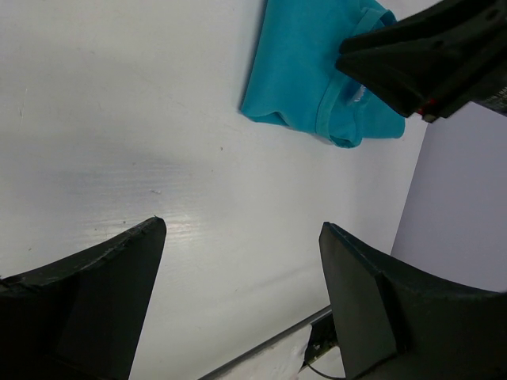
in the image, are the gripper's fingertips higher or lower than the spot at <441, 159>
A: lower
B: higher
A
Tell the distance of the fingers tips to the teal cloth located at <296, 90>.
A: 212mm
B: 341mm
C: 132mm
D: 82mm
A
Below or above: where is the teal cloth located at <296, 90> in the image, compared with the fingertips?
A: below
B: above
B
